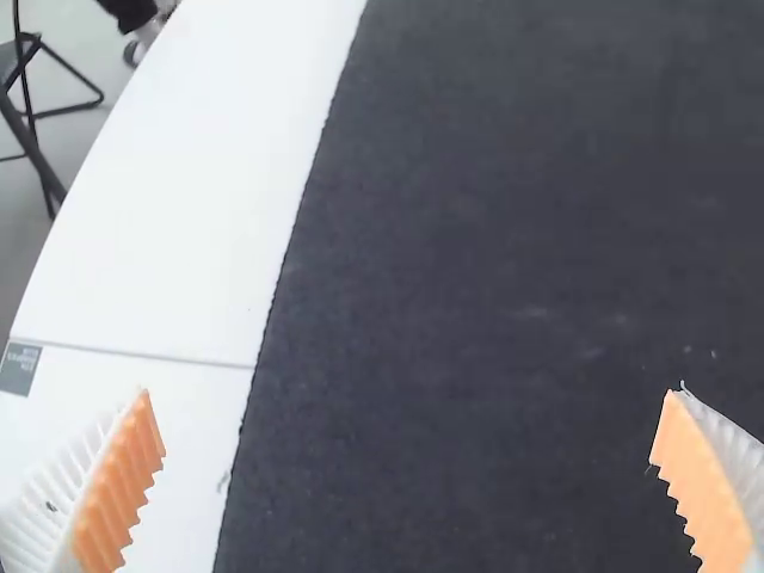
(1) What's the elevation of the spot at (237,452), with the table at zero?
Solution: Its height is 1.5 cm.
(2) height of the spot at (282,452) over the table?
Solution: Its height is 1.6 cm.
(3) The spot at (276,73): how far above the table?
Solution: It's 0.0 cm up.
